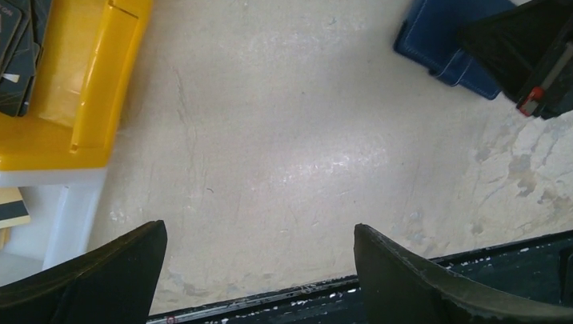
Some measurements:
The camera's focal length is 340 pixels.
In camera coordinates, the white bin near (68, 218) has a depth of 23.4 centimetres.
Depth comparison of the point at (217, 73) and the yellow bin near (92, 66): the farther is the point at (217, 73).
The distance from the camera to the point at (330, 87) exceeds that to the point at (551, 5) by 8.6 centimetres.
